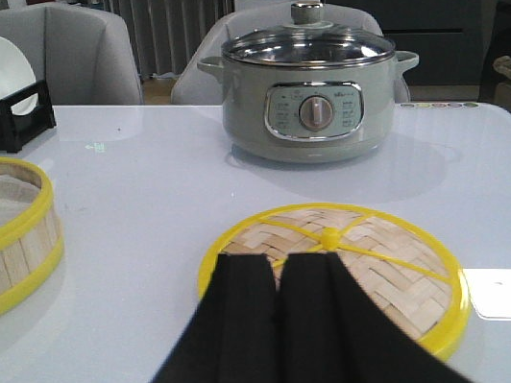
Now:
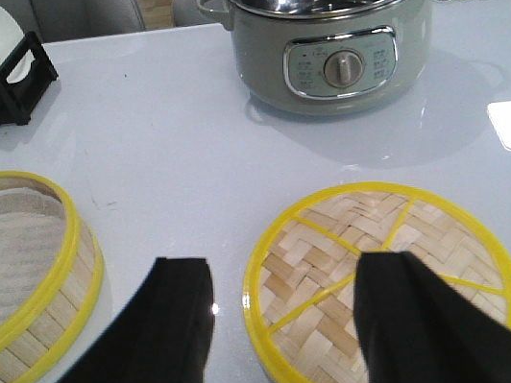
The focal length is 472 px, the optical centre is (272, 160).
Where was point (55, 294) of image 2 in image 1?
[14, 240]
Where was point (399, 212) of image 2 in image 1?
[356, 219]
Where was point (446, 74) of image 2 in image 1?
[407, 149]
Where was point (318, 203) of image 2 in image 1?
[282, 212]
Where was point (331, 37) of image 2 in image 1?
[308, 83]
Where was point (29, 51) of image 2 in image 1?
[36, 94]
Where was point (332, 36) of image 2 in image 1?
[309, 83]
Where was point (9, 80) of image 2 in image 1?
[13, 109]
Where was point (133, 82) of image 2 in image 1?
[125, 134]
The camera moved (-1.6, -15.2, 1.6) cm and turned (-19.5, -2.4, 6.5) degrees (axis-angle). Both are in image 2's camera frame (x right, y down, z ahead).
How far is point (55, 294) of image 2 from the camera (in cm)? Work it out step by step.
Same point in image 1: (14, 240)
Lens distortion: small
Without the rotation = (14, 240) rotated by (19.5, 2.4, -6.5) degrees = (43, 105)
Disparity in y = 105 - 294 = -189 px
Pixels from centre = 105 - 160 = -55 px
Depth = (focal length * move down - pixels from centre * move ahead) / disparity = (472 * (-15.2) - (-55) * 1.6) / (-189) = (-7174.4 - (-88)) / (-189) = -7086.4 / (-189) = 37.5 cm
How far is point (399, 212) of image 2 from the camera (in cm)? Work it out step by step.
Same point in image 1: (356, 219)
Lens distortion: small
Without the rotation = (356, 219) rotated by (19.5, 2.4, -6.5) degrees = (376, 45)
Disparity in y = 45 - 212 = -167 px
Pixels from centre = 45 - 160 = -115 px
Depth = (focal length * move down - pixels from centre * move ahead) / disparity = (472 * (-15.2) - (-115) * 1.6) / (-167) = (-7174.4 - (-184)) / (-167) = -6990.4 / (-167) = 41.9 cm
